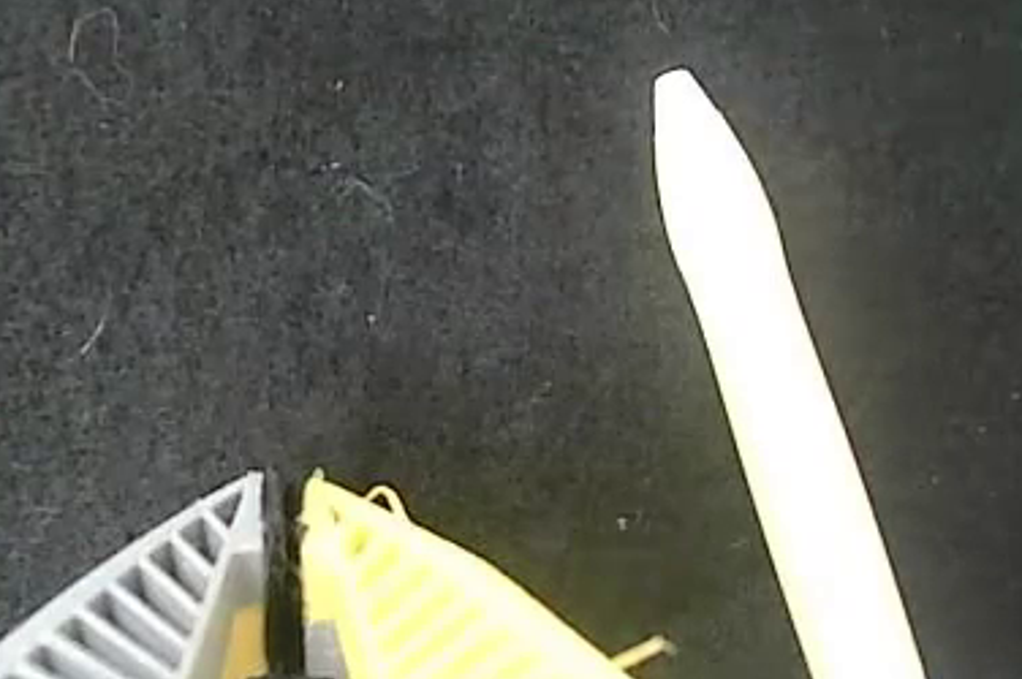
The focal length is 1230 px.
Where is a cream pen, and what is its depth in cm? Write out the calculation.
Location: (797, 482)
Opposite edges: (768, 543), (871, 509)
Span in the image = √((871 − 768)² + (543 − 509)²) = 108 px
Real span ≈ 1.3 cm
Distance from the camera = focal length × real span / span in the image = 1230 × 1.3 / 108 = 14.8 cm
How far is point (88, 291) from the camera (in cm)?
17.6
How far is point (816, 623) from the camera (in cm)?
15.0
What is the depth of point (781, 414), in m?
0.153
